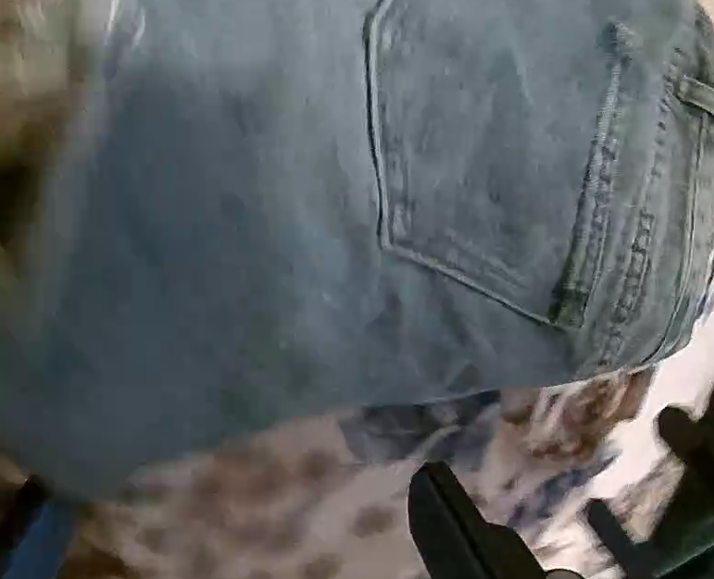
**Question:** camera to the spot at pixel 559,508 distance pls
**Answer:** Approximately 0.347 meters.

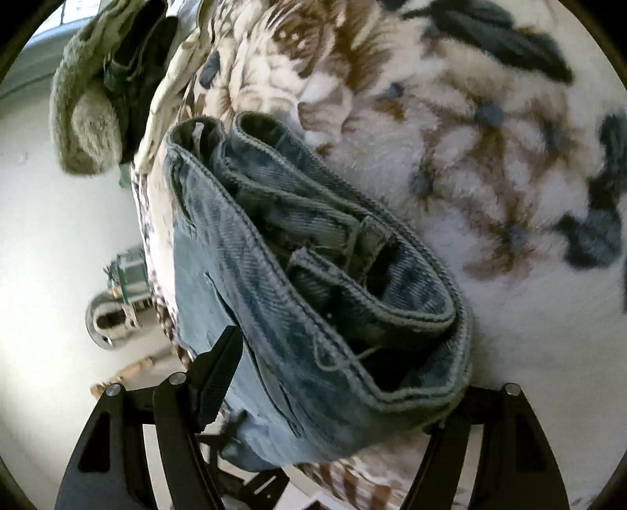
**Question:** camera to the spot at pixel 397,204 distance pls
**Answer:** Approximately 0.086 meters.

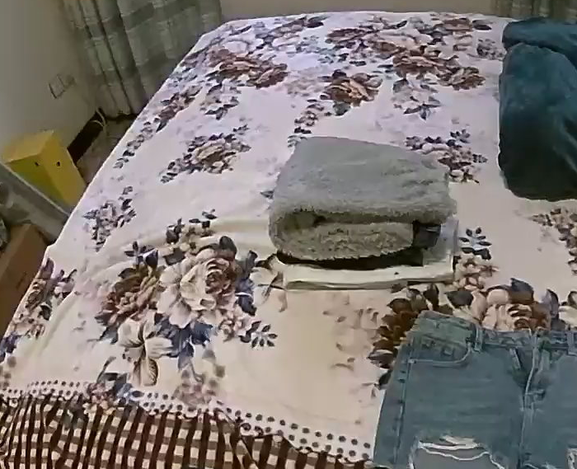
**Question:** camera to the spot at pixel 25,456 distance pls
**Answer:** Approximately 0.801 meters.

